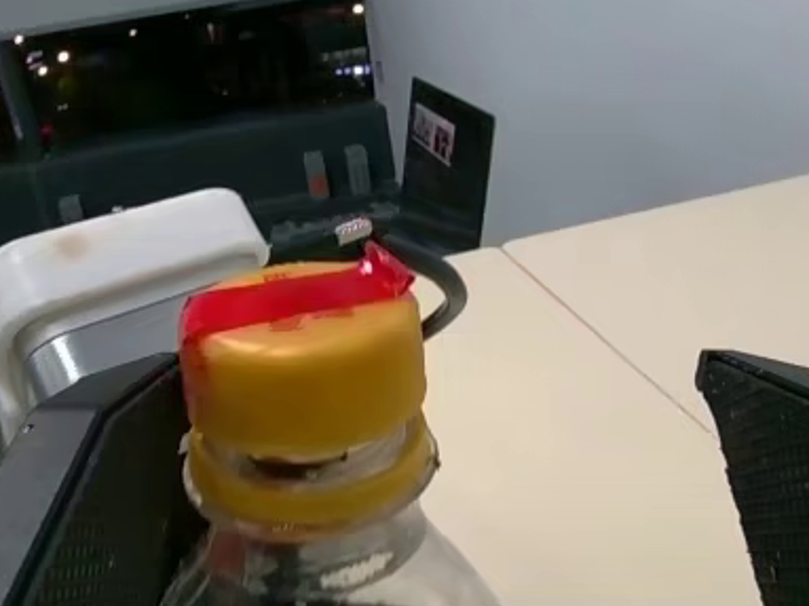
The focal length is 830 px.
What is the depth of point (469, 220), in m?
0.995
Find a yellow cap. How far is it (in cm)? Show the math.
Location: (305, 387)
Opposite edges: (190, 411), (424, 363)
Apparent size = √((424 - 190)² + (411 - 363)²) = 239 px
True size ≈ 2.6 cm
Distance = focal length × true size / apparent size = 830 × 2.6 / 239 = 9.0 cm
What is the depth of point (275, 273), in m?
0.100
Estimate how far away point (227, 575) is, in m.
0.101
